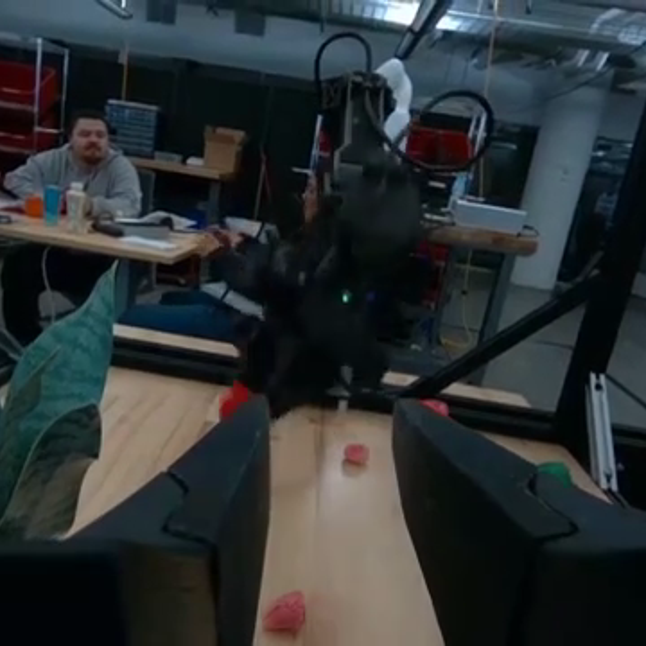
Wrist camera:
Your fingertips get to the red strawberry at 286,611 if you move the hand 0.7 centimetres to the left, 26.8 centimetres down and 21.6 centimetres forward.
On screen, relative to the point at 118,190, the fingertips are lower.
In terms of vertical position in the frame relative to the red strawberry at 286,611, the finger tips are further up.
